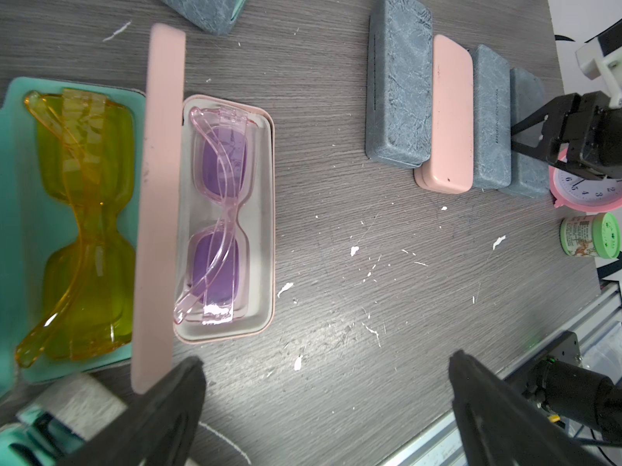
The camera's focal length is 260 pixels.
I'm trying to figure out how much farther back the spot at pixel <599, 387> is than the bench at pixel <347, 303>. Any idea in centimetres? about 5.0 cm
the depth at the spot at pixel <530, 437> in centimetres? about 6.3 cm
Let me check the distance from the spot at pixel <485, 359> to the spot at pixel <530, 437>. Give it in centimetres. about 32.3 cm
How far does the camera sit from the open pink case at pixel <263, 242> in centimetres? about 21.6 cm
